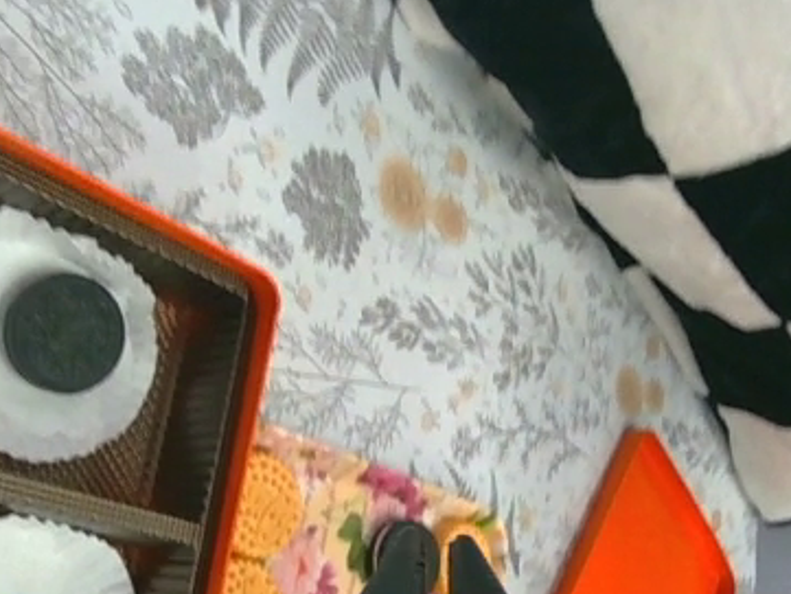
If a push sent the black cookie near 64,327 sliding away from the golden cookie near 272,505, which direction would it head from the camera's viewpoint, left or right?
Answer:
left
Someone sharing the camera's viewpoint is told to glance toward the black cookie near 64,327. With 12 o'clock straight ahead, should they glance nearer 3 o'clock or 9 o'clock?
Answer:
9 o'clock
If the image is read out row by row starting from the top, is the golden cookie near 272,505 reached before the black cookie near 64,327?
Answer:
no
